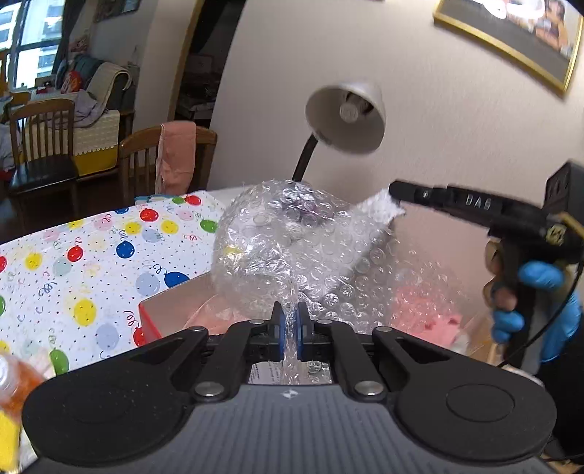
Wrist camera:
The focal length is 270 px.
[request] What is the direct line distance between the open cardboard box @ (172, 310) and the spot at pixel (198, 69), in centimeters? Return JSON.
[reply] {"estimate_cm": 394.6}
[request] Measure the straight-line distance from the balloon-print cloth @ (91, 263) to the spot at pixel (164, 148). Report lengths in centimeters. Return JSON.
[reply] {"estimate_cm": 66.8}
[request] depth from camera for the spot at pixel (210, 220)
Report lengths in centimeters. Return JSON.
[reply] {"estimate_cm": 59.2}
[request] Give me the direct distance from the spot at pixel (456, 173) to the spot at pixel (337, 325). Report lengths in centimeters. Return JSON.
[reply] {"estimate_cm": 63.0}
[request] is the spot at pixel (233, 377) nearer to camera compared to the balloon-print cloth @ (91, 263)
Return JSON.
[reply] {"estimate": true}
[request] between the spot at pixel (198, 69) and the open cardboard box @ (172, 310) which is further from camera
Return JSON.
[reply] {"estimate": "spot at pixel (198, 69)"}
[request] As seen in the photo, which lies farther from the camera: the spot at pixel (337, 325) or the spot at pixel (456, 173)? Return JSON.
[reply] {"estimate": "spot at pixel (456, 173)"}
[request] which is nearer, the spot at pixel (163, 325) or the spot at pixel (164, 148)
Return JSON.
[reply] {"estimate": "spot at pixel (163, 325)"}
